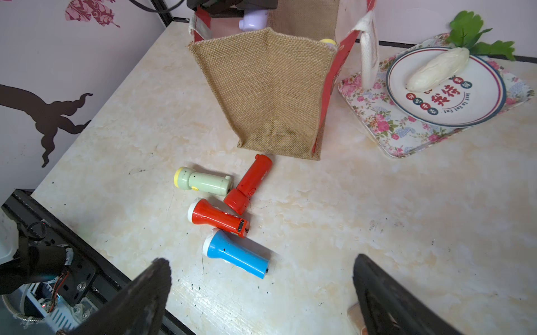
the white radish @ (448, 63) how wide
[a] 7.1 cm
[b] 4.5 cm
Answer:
b
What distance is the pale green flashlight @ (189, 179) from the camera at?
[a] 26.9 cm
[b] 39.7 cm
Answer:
b
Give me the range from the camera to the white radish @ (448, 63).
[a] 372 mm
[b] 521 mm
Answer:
a
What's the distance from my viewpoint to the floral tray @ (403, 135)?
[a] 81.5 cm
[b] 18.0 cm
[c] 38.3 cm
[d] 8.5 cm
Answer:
c
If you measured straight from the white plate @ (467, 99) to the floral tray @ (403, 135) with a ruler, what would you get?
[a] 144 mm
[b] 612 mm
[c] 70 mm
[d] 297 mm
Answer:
a
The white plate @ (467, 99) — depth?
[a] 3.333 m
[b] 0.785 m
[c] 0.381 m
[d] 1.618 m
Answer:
c
